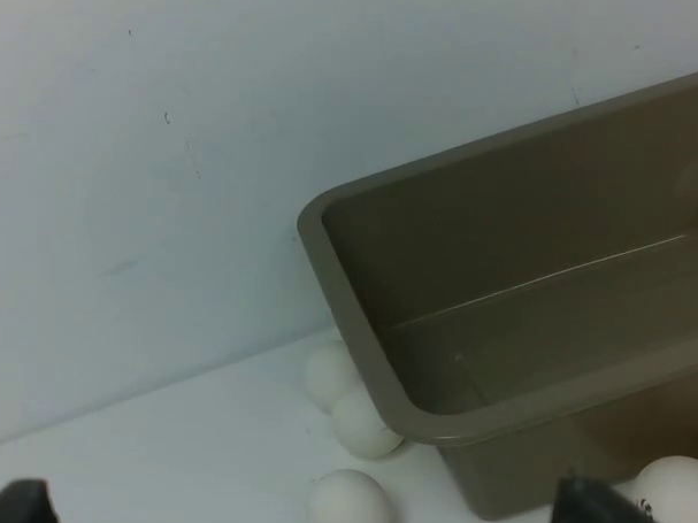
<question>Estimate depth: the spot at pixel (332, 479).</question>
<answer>516 mm.</answer>
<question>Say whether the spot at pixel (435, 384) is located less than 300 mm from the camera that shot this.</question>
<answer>Nope.</answer>
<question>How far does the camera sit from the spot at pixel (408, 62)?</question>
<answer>596 mm.</answer>
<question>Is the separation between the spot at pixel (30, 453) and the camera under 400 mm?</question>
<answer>Nope.</answer>
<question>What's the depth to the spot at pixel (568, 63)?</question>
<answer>629 mm.</answer>
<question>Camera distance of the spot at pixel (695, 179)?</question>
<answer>659 mm.</answer>
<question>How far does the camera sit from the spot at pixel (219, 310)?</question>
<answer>643 mm.</answer>
